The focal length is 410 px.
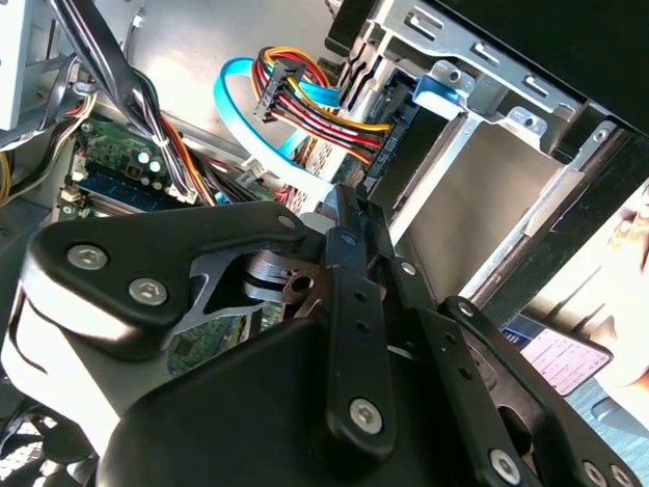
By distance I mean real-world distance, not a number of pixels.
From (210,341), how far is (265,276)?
1.040 ft

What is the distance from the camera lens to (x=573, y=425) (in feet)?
0.29

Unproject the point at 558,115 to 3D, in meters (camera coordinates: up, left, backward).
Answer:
(0.047, -0.086, -0.150)

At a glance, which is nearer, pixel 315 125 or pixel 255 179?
pixel 315 125

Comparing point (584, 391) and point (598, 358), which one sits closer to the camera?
point (598, 358)

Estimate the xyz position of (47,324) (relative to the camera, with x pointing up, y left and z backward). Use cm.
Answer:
(-1.4, 4.7, -6.9)

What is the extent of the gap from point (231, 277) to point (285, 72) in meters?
0.08

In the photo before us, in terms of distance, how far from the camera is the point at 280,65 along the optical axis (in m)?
0.15

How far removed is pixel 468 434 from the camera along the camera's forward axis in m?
0.07

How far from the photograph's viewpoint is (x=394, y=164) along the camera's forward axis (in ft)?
0.56

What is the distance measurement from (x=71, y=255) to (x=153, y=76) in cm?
26.3

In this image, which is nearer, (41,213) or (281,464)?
(281,464)

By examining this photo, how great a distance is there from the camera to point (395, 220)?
183mm

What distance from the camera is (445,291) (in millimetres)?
239

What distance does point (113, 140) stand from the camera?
11.66 inches

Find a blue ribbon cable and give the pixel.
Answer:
[239,126]

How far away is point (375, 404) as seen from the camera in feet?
0.22

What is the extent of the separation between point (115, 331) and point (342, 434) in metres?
0.04
